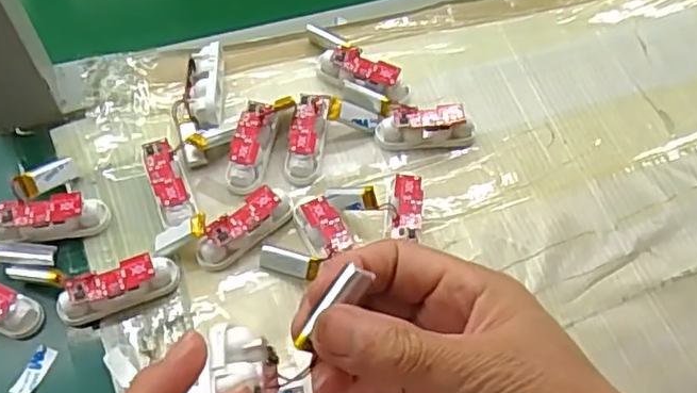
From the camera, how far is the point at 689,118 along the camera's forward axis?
434mm

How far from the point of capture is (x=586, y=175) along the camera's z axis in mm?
406

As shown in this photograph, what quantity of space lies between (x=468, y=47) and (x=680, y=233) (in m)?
0.18

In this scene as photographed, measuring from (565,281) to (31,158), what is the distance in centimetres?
32.7

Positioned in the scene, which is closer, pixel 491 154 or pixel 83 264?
pixel 83 264

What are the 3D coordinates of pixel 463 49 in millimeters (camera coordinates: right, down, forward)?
(79, -101, 449)

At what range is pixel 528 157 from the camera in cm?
40.9

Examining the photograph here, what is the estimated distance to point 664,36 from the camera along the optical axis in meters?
0.47

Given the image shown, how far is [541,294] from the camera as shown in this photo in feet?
1.19

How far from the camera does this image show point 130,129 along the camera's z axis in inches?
15.79

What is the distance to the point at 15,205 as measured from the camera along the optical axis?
0.35m

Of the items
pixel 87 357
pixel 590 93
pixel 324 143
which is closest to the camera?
pixel 87 357

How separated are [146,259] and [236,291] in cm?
5.1

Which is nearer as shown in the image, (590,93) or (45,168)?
(45,168)

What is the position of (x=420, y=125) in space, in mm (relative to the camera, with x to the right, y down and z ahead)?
(44, -43, 394)

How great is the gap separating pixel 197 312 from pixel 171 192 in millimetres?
69

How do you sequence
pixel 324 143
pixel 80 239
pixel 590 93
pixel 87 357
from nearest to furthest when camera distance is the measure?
pixel 87 357, pixel 80 239, pixel 324 143, pixel 590 93

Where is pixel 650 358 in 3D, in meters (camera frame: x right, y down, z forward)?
(0.162, 0.087, 0.344)

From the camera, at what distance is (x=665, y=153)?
0.42 m

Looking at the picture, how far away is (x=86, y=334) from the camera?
335 millimetres

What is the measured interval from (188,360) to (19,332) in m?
0.17

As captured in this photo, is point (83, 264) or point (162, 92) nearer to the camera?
point (83, 264)

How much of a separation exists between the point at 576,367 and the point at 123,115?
309mm
